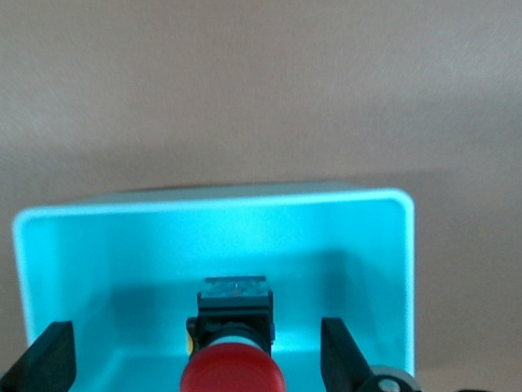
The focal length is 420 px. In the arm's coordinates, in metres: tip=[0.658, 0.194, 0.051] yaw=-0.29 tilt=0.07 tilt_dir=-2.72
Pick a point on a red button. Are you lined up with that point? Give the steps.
Red button: at (234, 382)
Where the gripper would land: (200, 329)
Error right in the image ~ 0.014 m
Error up in the image ~ -0.005 m
Image right, in the arm's axes = (cos(yaw), sin(yaw)) = (cos(-0.29), sin(-0.29)) = (0.958, -0.286)
Image up, in the arm's axes = (-sin(yaw), cos(yaw)) = (0.286, 0.958)
Move = error right * image right + error up * image up = 0.014 * (0.958, -0.286) + (-0.005) * (0.286, 0.958) = (0.012, -0.009) m
New position = tip + move = (0.658, 0.194) + (0.012, -0.009) = (0.670, 0.185) m
Length of the move = sqrt(0.012**2 + (-0.009)**2) = 0.015 m
Lined up (within 0.02 m)? 0.015 < 0.02, so yes
